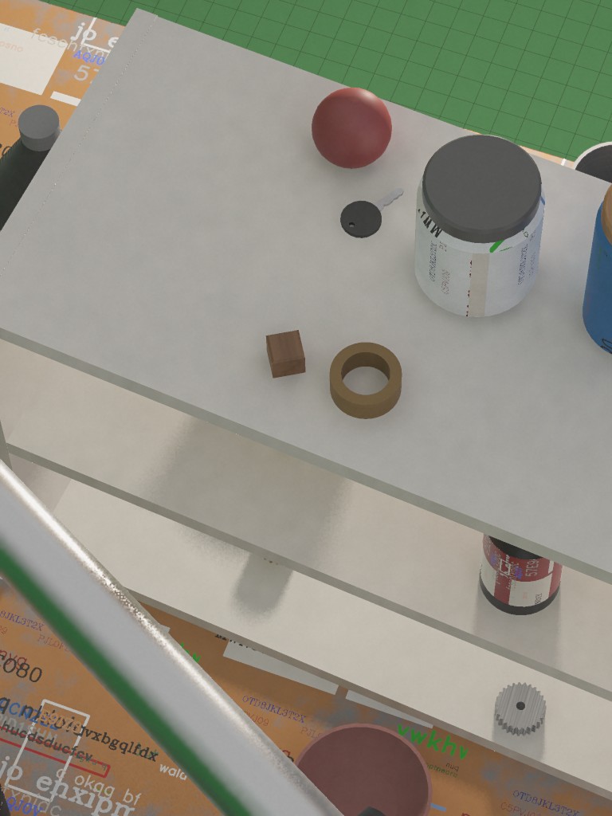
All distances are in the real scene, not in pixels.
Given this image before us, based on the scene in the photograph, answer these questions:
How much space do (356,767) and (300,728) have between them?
0.054 m

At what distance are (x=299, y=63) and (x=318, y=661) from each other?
1.355m

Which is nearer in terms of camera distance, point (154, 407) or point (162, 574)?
point (154, 407)

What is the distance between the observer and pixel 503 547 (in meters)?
1.739

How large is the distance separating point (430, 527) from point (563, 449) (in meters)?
0.198

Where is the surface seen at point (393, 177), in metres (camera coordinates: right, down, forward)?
(0.060, -0.158, 1.787)

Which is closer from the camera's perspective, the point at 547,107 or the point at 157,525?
the point at 157,525

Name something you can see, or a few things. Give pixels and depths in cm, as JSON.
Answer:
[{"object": "key", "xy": [366, 215], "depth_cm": 176.8}, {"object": "ball", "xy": [351, 127], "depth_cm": 174.6}]

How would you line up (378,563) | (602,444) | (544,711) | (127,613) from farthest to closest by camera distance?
(544,711) > (378,563) > (602,444) > (127,613)

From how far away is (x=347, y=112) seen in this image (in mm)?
1747

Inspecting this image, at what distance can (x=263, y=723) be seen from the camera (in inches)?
78.49

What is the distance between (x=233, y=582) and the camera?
2033 mm

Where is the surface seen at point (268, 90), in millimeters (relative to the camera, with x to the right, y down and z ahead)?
(-27, -222, 1823)

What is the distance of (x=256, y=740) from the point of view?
5.027ft

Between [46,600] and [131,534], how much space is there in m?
0.462

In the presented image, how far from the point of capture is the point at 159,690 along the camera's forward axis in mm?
1550

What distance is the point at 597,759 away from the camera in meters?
1.958

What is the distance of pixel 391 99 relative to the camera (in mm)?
3177
